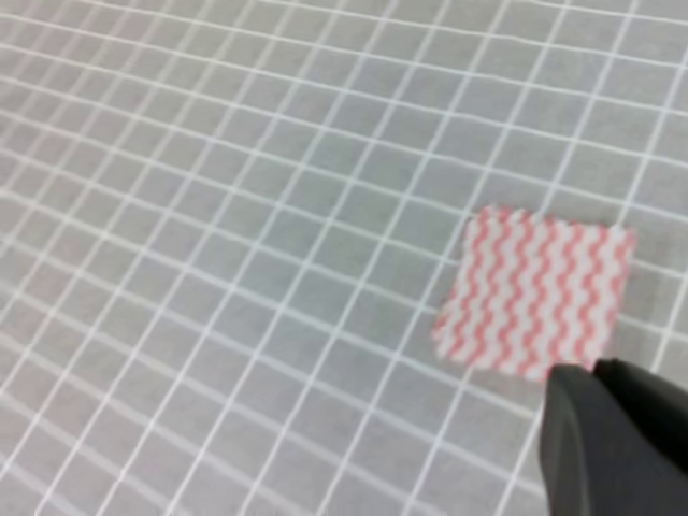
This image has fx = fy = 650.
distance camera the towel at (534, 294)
The camera is 16.2in from the towel at (534, 294).
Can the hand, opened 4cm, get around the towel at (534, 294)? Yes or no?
No.
